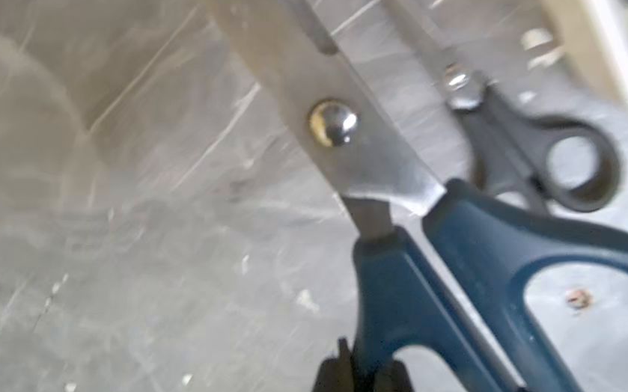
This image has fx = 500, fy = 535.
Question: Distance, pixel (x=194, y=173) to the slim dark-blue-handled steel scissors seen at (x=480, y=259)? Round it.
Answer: About 0.14 metres.

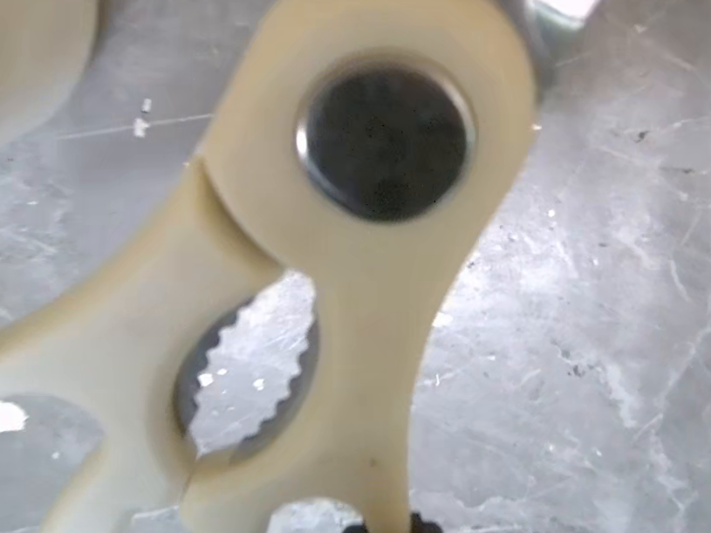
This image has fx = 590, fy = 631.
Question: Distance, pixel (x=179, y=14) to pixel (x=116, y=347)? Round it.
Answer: About 0.10 metres.

